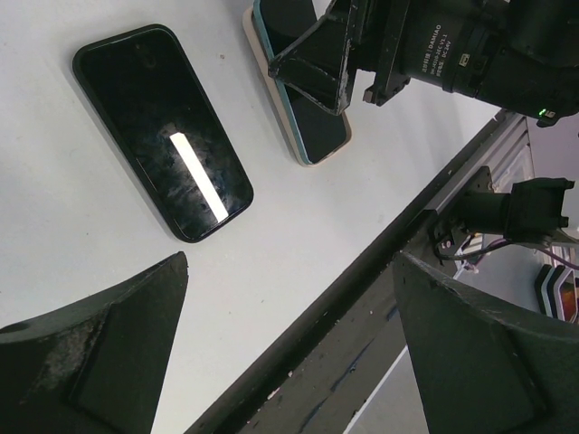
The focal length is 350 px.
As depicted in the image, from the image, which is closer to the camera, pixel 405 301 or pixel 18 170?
pixel 405 301

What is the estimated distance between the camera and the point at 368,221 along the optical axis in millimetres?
418

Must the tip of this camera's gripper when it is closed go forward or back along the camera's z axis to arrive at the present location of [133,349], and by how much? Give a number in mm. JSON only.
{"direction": "back", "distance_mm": 50}

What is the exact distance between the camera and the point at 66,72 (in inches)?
8.74

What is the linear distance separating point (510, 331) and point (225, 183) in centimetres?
24.4

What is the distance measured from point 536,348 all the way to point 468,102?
0.59 meters

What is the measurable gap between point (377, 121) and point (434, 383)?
1.176 feet

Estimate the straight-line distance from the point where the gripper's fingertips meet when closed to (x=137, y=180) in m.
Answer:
0.16

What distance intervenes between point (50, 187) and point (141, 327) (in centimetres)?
16.6

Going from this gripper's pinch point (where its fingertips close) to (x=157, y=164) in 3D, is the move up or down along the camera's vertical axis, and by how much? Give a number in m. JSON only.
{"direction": "up", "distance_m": 0.058}

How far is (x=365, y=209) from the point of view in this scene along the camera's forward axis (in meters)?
0.41

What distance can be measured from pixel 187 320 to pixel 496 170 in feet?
1.94

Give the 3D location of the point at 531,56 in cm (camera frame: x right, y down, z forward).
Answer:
(12.9, -8.8, 18.9)

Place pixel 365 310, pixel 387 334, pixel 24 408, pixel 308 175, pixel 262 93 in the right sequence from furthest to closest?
1. pixel 387 334
2. pixel 365 310
3. pixel 308 175
4. pixel 262 93
5. pixel 24 408

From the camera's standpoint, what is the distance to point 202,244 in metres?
0.29

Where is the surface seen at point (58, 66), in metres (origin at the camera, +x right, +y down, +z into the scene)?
(-0.147, -0.096, 0.219)

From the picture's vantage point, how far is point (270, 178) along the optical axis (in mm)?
327

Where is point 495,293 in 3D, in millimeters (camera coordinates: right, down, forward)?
(374, 136, 647)

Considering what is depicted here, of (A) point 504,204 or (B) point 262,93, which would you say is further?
(A) point 504,204

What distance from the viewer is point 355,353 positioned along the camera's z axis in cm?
41.1

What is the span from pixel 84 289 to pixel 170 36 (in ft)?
0.61

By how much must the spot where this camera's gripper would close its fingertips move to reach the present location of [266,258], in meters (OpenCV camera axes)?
(-0.023, 0.018, 0.180)

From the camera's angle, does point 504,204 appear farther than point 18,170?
Yes

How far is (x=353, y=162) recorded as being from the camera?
1.299 feet

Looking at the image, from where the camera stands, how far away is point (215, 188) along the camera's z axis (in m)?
0.28

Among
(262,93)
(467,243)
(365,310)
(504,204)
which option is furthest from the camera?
(467,243)

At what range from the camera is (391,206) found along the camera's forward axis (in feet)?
1.46
